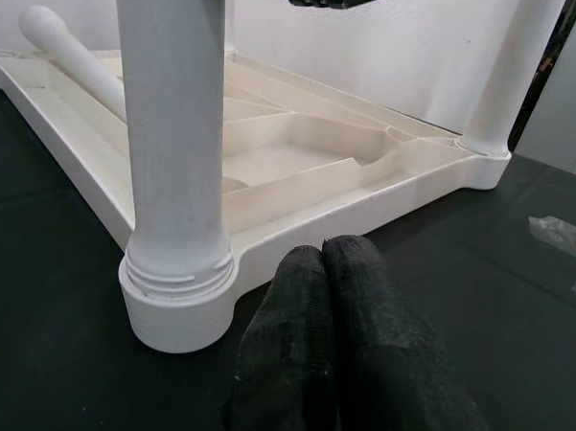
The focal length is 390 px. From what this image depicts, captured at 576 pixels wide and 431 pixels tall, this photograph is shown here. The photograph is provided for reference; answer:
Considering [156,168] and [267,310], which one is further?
[156,168]

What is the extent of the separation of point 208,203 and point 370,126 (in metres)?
0.26

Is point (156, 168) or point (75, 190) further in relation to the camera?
point (75, 190)

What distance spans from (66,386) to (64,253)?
0.09 m

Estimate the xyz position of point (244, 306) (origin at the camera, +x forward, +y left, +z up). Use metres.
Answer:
(0.197, 0.022, -0.046)

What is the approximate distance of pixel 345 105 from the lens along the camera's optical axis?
0.42m

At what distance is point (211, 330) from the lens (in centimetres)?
16.9

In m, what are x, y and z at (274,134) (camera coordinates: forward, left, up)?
(0.368, 0.013, 0.076)

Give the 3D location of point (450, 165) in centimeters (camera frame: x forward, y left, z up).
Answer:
(31.8, -13.4, 4.1)

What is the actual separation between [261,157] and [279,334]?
293 mm

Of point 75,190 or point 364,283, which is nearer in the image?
point 364,283

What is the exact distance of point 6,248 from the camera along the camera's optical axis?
0.739 feet

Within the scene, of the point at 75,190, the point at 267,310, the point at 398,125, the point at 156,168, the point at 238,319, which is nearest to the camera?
the point at 267,310

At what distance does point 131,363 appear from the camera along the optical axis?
0.546 feet

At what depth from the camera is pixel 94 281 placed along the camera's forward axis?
0.21 meters

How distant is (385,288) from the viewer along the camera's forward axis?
6.9 cm

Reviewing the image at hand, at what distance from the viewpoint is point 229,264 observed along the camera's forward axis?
17.0 cm

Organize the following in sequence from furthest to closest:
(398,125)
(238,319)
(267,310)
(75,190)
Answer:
(398,125) > (75,190) > (238,319) > (267,310)

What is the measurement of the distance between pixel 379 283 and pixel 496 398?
5.77 inches

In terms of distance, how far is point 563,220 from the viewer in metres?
0.34

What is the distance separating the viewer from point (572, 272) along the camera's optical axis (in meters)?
0.27

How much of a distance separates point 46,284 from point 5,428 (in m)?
0.08

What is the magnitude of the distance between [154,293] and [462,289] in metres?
0.18
